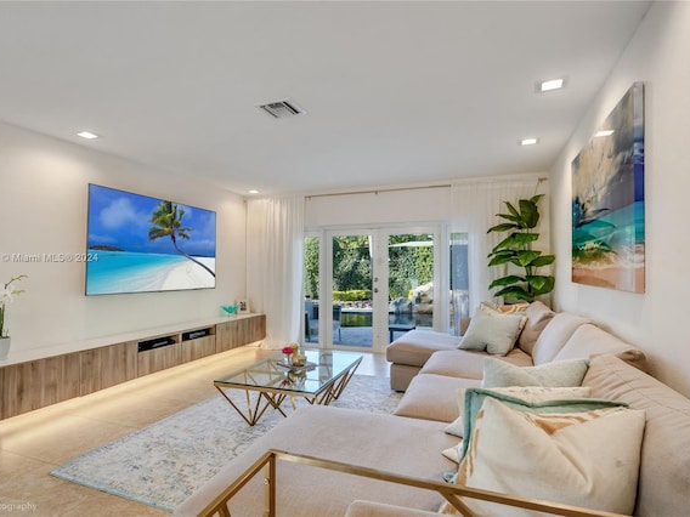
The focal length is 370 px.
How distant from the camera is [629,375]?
4.35 ft

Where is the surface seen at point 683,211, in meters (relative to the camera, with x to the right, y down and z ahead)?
(1.28, -0.18, 1.45)

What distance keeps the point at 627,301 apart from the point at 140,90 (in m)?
3.21

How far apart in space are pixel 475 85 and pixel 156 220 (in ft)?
11.9

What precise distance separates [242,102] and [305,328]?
12.6ft

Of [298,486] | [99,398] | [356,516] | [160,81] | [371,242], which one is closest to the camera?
[356,516]

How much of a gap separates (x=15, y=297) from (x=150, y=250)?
135 centimetres

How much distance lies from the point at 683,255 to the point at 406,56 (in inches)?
63.3

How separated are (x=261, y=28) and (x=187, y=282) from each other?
11.9ft

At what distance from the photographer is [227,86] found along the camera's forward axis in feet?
7.93

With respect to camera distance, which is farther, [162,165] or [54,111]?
[162,165]

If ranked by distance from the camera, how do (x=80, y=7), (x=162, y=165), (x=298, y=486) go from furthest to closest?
(x=162, y=165) → (x=80, y=7) → (x=298, y=486)

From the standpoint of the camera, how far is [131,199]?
13.0 ft

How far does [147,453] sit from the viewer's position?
2.30 metres

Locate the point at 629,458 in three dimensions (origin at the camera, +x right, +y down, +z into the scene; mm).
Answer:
(686, 483, 921)

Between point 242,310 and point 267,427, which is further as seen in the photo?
point 242,310

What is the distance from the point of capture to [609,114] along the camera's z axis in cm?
223

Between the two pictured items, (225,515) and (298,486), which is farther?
(298,486)

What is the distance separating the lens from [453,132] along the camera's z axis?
10.9ft

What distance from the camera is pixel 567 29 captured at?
1.90 meters

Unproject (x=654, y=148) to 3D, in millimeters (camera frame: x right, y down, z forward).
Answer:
(1352, -482, 1676)

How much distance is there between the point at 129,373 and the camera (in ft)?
11.5

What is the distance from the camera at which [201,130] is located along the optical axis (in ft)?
10.4
